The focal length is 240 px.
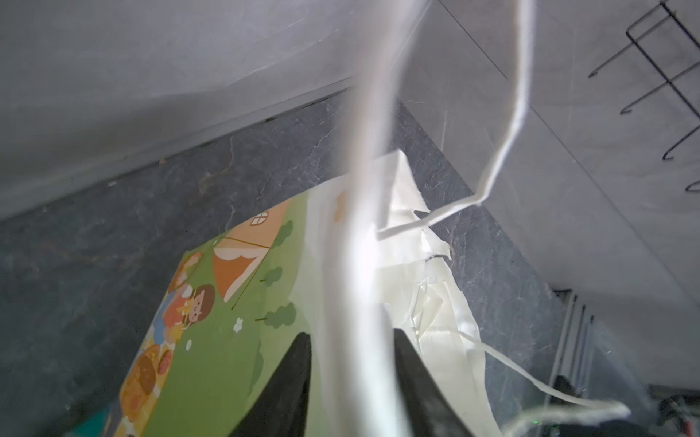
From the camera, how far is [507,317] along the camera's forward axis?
1.648 ft

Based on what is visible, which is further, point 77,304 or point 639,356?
point 639,356

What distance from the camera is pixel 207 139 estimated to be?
392 mm

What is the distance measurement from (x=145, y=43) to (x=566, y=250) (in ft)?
2.802

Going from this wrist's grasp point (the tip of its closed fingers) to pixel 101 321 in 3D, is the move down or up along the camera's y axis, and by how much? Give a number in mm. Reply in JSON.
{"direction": "down", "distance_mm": 67}

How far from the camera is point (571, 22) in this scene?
414mm

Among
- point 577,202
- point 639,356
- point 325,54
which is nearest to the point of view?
point 325,54

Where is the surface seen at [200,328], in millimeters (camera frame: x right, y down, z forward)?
(-92, 71, 152)

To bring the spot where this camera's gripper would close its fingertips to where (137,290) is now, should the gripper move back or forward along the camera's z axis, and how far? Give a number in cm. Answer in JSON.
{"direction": "forward", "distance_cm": 19.4}

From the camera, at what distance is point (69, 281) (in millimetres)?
268

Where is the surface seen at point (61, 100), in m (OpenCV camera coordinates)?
(-0.290, -0.099, 0.246)

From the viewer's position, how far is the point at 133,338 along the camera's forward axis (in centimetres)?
27.2

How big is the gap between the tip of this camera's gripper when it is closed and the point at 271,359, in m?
0.040

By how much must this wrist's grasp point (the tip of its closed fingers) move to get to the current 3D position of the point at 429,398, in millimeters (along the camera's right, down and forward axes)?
(21, -6, -33)

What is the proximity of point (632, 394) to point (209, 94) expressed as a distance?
1.029m

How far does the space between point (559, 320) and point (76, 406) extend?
818mm

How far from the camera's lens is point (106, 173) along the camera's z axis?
32.1cm

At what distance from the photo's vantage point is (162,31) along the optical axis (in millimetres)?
260

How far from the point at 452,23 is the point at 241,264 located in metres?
0.619

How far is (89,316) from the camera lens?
26.4 cm

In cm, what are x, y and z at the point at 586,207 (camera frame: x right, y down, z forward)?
(51.0, 0.2, 52.7)

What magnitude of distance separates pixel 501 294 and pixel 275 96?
59.9cm

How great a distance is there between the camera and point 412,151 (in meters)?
0.578

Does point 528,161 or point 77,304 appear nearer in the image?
point 77,304

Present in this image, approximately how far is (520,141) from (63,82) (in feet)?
2.400

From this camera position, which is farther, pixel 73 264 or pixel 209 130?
pixel 209 130

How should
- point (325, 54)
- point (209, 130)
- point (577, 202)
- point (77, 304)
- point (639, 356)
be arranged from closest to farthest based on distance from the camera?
point (77, 304) < point (209, 130) < point (325, 54) < point (577, 202) < point (639, 356)
